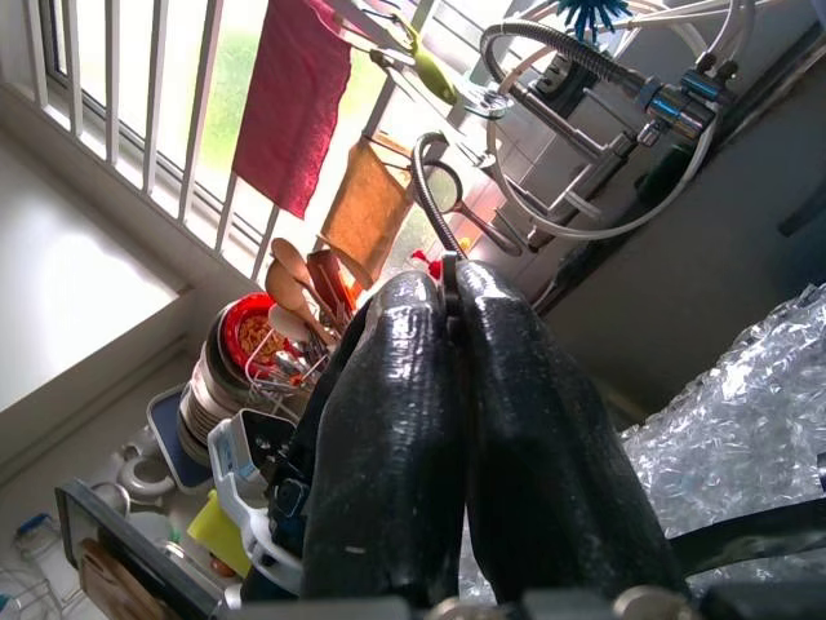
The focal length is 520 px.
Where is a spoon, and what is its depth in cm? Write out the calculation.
Position in the image: (279, 283)
Opposite edges: (267, 271), (323, 327)
Span in pixels = sqrt((323 - 267)**2 + (327 - 271)**2) = 79 px
Actual span ~ 12.9 cm
Distance = focal length * actual span / span in pixels = 520 * 12.9 / 79 = 84.9 cm
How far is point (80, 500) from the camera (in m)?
0.608
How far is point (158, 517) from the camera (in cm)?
98.7
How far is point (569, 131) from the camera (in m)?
0.561
